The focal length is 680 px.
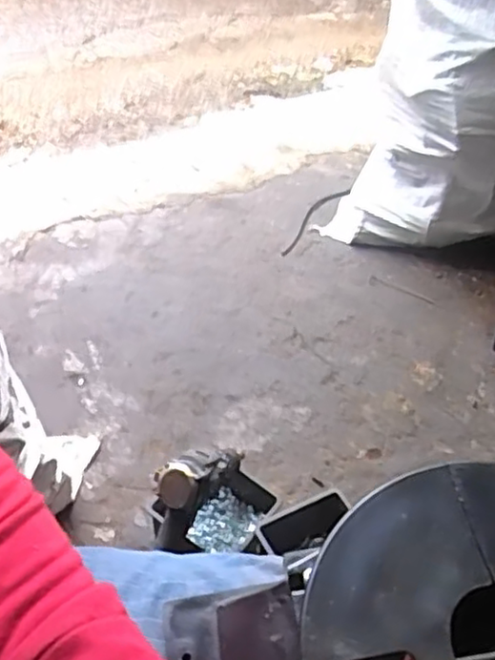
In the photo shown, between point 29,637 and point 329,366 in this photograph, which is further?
point 329,366

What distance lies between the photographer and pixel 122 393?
3.726 feet

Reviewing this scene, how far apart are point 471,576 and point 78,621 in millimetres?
169

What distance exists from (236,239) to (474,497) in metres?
1.28

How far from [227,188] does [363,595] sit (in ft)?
5.03

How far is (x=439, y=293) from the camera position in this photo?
139.5 cm

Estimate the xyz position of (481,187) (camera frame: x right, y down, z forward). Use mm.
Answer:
(469, -286, 1344)

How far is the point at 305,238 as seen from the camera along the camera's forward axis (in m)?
1.51

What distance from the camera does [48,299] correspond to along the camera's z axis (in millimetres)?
1300

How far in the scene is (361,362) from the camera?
48.81 inches

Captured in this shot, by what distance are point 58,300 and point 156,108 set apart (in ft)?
3.92

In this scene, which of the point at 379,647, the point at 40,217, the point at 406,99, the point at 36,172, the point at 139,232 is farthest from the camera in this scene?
the point at 36,172

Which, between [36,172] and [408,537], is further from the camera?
[36,172]

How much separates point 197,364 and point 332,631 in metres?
1.04

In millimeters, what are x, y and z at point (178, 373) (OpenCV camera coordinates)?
(-121, 77, 1204)

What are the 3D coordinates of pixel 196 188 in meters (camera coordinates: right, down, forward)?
(-0.130, -0.369, 1.762)

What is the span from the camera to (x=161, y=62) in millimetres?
2538

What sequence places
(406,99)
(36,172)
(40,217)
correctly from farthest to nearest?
(36,172), (40,217), (406,99)

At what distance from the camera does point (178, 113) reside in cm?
204.7

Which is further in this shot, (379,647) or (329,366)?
(329,366)

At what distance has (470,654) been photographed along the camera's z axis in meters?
0.19

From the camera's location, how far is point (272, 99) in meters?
2.37

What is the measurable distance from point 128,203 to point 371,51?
1554 mm
